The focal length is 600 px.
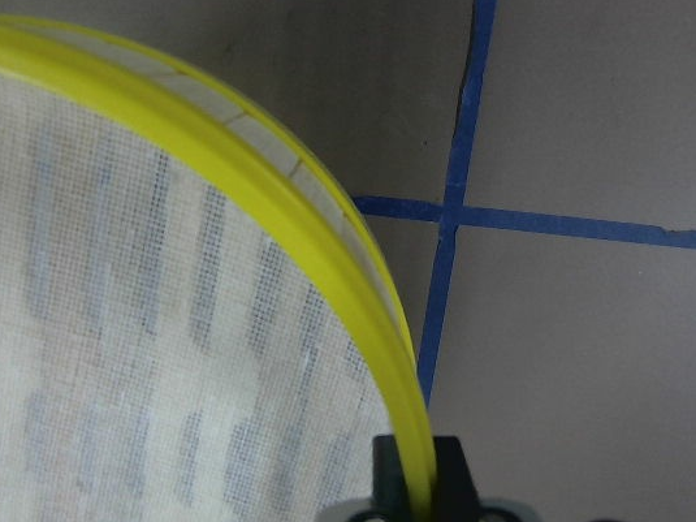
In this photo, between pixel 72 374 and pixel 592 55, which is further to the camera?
pixel 592 55

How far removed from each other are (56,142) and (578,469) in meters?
0.327

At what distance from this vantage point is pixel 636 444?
34.3cm

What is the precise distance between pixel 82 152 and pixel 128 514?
11.1 cm

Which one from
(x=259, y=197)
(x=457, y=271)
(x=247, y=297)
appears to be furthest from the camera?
(x=457, y=271)

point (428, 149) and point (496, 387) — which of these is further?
point (496, 387)

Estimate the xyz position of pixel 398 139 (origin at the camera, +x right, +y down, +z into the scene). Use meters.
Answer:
(0.025, -0.058, 0.288)

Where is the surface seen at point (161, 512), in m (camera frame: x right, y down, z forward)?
(-0.056, 0.076, 0.185)

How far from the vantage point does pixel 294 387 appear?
6.51 inches

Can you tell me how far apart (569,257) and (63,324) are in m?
0.237

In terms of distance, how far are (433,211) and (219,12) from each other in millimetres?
137

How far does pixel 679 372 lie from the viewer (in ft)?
1.066

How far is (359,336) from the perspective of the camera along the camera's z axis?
12.0 centimetres

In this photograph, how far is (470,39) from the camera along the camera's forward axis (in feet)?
0.888

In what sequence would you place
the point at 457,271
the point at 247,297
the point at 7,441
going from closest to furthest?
1. the point at 247,297
2. the point at 7,441
3. the point at 457,271

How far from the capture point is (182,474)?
181 millimetres

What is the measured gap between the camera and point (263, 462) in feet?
0.577

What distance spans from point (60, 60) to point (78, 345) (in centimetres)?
8.5

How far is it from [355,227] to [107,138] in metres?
0.062

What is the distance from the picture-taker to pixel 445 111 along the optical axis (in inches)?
11.11

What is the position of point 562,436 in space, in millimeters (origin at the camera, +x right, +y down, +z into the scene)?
(124, 101, 343)

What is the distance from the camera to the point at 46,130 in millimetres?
143

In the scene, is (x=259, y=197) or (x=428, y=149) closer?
(x=259, y=197)
